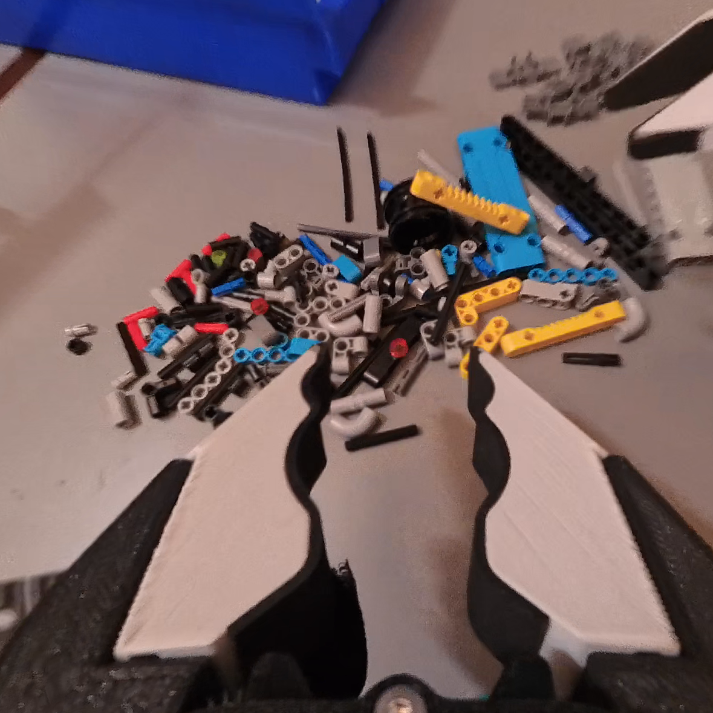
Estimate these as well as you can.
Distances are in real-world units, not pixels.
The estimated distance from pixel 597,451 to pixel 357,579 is 4.9 inches.
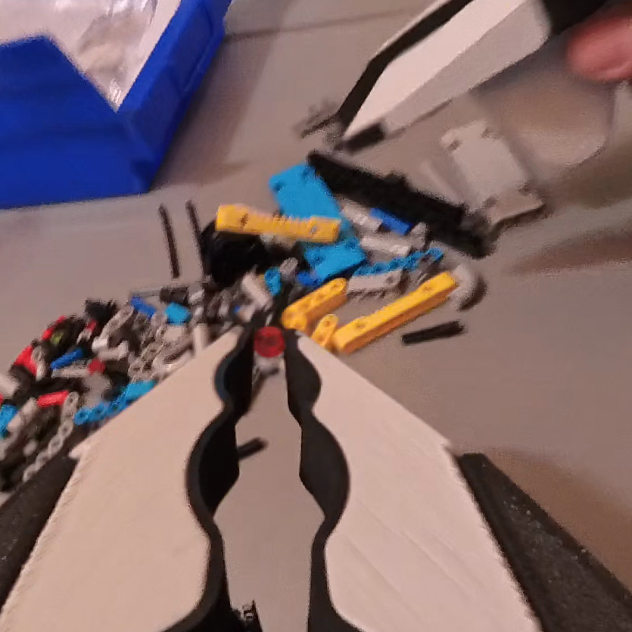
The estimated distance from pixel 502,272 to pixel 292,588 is 6.1 inches.
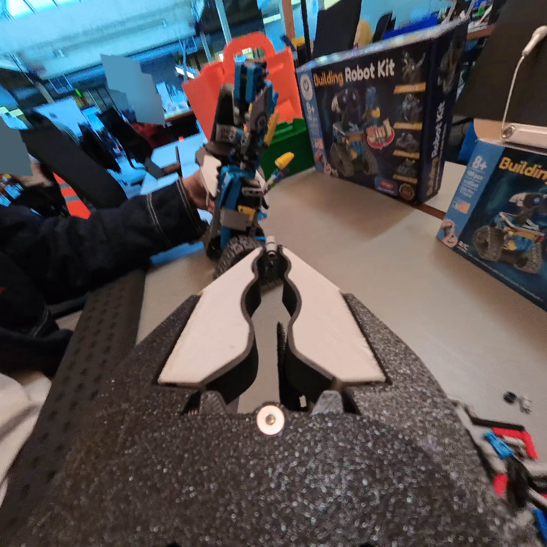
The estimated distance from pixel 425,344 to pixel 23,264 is 22.5 inches.
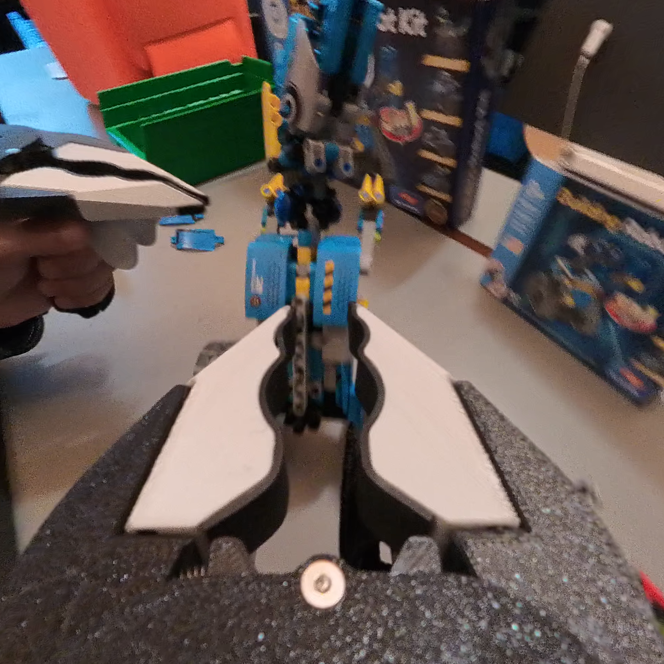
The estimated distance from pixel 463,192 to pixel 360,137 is 6.2 inches.
